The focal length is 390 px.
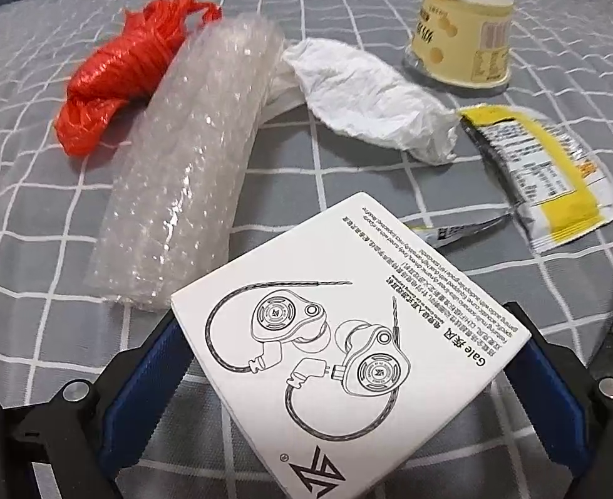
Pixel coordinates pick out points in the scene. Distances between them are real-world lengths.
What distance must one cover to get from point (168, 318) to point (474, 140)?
0.198 meters

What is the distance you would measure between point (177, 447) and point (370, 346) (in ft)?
0.289

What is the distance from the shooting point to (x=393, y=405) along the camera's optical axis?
8.0cm

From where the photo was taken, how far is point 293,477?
7.2cm

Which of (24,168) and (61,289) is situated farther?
(24,168)

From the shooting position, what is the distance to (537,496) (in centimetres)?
9.9

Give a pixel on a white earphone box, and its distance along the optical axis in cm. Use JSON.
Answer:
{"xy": [346, 350], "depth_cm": 9.0}

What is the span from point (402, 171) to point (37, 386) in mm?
216

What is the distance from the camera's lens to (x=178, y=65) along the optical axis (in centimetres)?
16.2

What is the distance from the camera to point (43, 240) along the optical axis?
0.603 ft

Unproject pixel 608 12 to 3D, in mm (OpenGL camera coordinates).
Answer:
(565, 433, -452)

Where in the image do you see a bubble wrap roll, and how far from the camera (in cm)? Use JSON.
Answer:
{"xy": [196, 155], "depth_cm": 13.7}

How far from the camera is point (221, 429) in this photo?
129mm

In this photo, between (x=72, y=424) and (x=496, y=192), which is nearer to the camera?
(x=72, y=424)

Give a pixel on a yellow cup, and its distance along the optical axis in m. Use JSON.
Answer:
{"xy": [465, 33], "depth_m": 0.211}

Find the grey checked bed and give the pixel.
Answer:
[2,237]

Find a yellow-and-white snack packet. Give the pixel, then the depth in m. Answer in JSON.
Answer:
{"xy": [546, 174], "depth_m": 0.181}

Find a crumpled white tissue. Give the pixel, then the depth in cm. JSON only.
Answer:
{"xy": [377, 99], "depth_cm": 20.2}

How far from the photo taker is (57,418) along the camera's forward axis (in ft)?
0.208

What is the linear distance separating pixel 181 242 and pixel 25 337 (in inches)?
4.43

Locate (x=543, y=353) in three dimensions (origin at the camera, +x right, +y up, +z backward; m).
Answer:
(0.058, -0.028, -0.080)

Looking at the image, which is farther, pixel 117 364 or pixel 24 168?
pixel 24 168

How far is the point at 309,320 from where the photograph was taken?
3.76 inches
